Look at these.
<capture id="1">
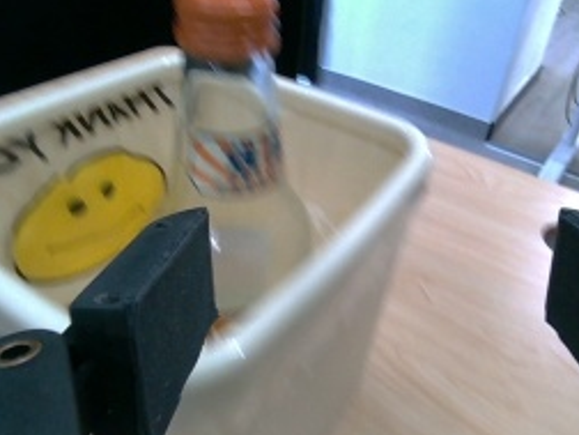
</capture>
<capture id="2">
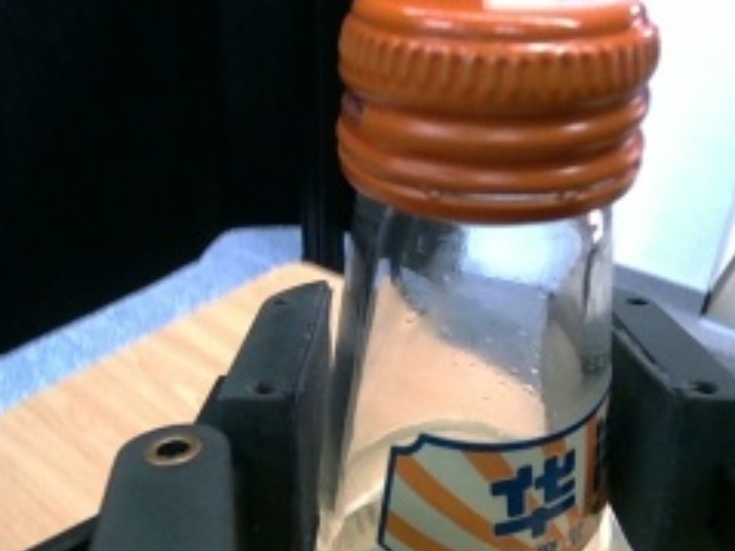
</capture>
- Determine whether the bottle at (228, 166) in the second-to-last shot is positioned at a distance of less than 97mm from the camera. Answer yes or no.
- no
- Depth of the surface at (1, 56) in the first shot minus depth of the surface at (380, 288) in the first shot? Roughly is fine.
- The surface at (1, 56) in the first shot is 1049mm farther back.
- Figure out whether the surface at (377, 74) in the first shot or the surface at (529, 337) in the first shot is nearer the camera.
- It's the surface at (529, 337) in the first shot.
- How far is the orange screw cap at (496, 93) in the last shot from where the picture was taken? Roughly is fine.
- Roughly 61mm from the viewpoint.
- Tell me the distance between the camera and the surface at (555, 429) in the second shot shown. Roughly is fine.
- Approximately 74mm.
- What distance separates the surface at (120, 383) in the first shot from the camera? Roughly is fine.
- Around 69mm.
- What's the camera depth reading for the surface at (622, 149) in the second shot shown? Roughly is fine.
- 67mm, roughly.
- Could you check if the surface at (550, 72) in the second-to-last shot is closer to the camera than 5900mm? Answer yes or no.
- yes
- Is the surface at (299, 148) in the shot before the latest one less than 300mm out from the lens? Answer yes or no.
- yes
